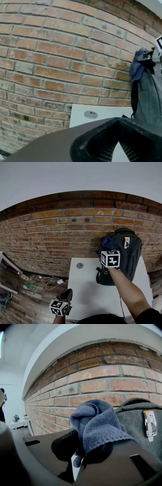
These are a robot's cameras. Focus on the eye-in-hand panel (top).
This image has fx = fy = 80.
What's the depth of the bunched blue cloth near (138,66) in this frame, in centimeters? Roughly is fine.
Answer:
30 cm
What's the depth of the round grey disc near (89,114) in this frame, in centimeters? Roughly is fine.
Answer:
40 cm
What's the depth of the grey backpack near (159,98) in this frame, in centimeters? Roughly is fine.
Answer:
22 cm
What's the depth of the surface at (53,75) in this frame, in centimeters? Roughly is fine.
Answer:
44 cm
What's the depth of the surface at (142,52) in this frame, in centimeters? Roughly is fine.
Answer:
29 cm
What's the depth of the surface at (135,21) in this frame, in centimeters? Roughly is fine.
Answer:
35 cm
